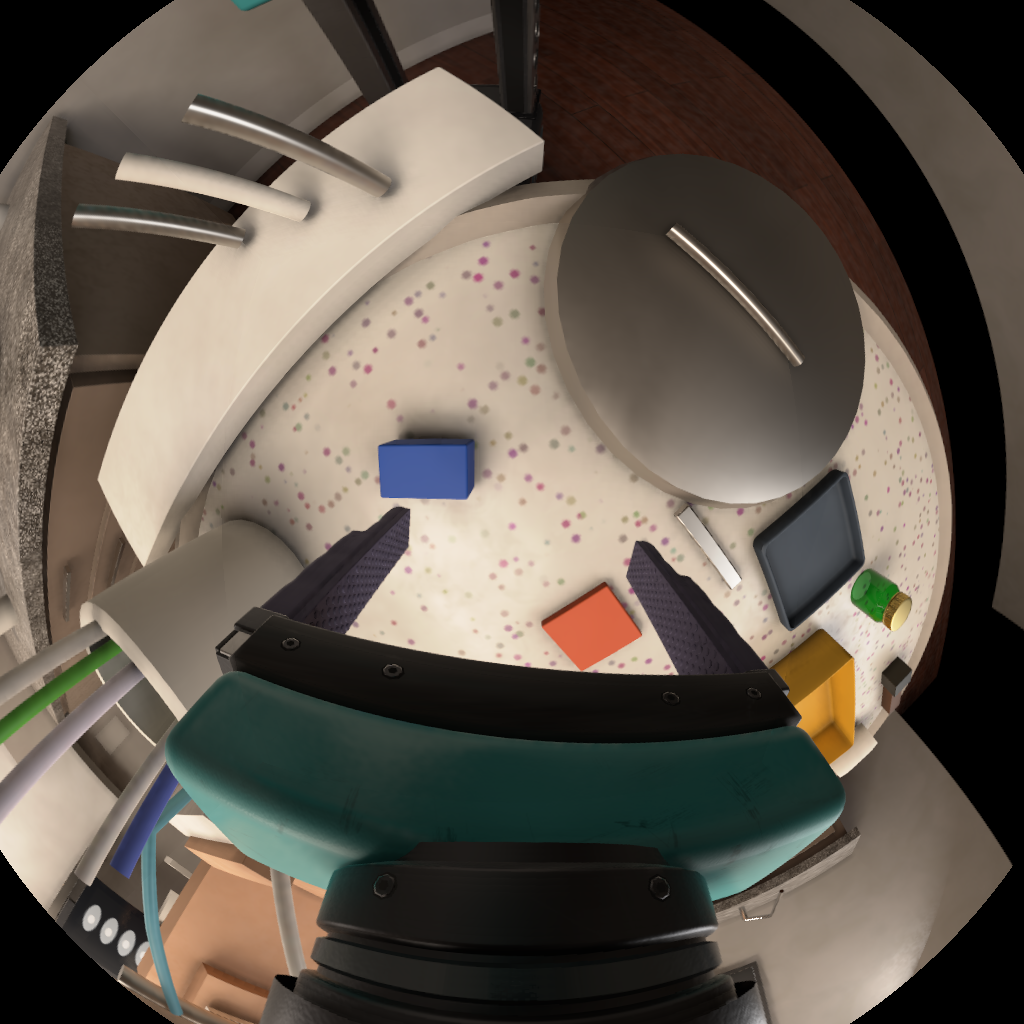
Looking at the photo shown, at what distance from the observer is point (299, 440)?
0.329 meters

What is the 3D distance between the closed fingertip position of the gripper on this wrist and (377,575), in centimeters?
8.4

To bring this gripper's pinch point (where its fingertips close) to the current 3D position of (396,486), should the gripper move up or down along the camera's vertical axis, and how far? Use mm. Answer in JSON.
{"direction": "up", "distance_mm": 39}

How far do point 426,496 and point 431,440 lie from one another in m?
0.052

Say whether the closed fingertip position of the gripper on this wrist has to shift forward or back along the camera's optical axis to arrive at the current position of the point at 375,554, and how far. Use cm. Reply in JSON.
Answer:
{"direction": "back", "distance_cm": 5.6}

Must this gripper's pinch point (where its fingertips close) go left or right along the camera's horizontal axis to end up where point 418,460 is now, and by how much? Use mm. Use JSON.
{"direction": "left", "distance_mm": 80}

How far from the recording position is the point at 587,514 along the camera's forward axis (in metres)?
0.342

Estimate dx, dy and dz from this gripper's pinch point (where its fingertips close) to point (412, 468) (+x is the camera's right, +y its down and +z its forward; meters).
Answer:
(-0.085, -0.053, 0.081)

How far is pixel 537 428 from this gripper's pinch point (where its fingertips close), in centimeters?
14.7

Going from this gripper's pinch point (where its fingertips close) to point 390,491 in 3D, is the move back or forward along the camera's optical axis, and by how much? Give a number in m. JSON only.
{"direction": "forward", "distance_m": 0.087}

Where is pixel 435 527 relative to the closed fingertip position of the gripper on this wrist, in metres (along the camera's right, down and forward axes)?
(-0.079, -0.003, 0.143)

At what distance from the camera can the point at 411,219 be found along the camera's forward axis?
0.216 meters

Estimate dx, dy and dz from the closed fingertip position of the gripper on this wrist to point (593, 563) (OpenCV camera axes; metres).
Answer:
(0.075, 0.032, 0.149)

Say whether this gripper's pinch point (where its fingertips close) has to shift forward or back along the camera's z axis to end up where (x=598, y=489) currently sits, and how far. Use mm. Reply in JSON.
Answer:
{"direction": "forward", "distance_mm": 127}

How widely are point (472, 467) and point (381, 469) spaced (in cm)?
7.8

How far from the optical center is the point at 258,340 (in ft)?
0.798

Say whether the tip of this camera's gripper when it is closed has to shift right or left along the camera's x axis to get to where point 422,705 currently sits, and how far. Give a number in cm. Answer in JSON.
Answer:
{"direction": "left", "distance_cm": 2.2}

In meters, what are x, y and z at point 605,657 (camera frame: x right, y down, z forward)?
(0.103, 0.160, 0.376)

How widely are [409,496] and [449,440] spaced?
0.059 meters

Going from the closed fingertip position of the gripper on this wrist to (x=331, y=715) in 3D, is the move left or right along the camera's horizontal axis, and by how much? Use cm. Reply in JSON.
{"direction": "left", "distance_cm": 3.6}
